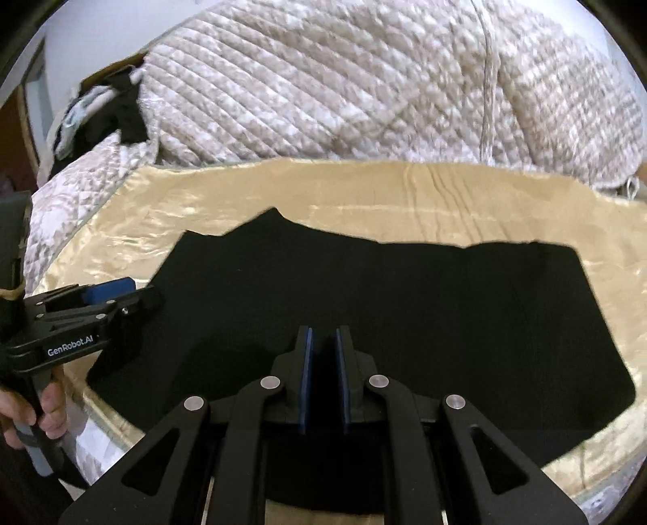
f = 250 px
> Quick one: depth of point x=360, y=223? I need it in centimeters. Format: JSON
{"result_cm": 25.6}
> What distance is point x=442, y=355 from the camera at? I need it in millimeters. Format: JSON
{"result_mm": 125}
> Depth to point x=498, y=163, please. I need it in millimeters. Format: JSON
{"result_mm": 390}
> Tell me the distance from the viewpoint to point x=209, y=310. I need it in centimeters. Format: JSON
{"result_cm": 17.7}
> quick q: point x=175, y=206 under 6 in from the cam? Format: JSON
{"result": false}
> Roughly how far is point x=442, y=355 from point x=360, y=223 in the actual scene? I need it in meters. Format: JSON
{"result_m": 0.167}
